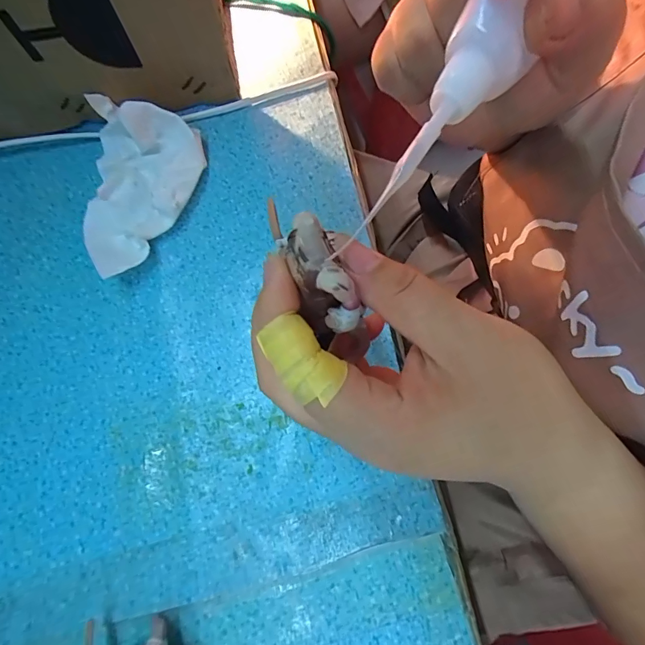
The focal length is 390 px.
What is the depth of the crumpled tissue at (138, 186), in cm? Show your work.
Edges: (105, 96), (105, 278)
Real size ≈ 11.8 cm
Size in the image = 278 − 96 = 182 px
Depth = focal length × real size ÷ size in the image = 390 × 11.8 ÷ 182 = 25.3 cm
